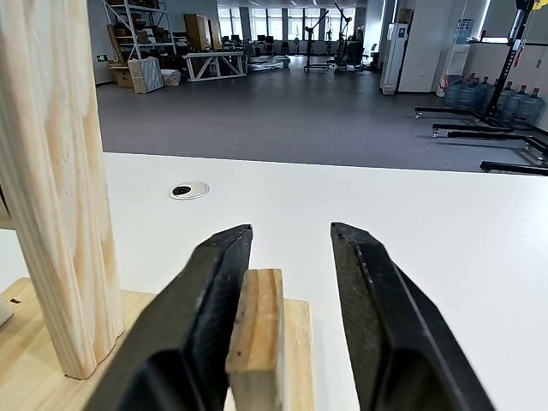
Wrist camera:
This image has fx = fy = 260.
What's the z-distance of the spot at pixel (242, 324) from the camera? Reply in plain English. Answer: Somewhere near 6.9 cm.
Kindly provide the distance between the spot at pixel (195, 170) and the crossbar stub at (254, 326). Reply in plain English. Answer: Somewhere around 46.0 cm.
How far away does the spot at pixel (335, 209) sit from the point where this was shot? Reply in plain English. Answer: The camera is 37.4 cm from the spot at pixel (335, 209).
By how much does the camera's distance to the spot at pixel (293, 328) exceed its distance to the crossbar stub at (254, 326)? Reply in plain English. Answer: Just about 11.7 cm.
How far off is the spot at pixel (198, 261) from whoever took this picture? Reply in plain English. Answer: About 6.9 cm.
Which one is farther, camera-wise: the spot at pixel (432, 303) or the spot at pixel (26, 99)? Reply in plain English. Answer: The spot at pixel (26, 99) is further.
